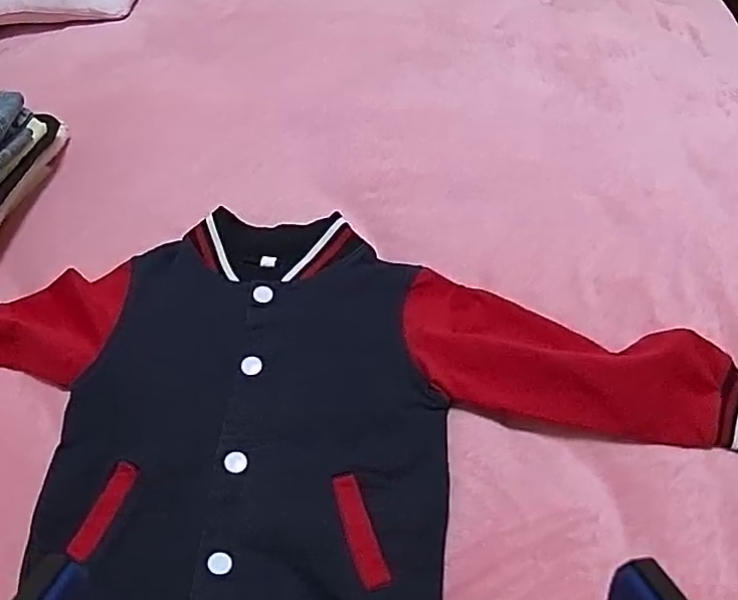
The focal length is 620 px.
What is the depth value of the pink bed at (500, 93) in m? Just the number. 0.696
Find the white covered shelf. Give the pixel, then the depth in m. No white covered shelf in this image
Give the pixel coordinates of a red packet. Not visible
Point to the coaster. Not in the image
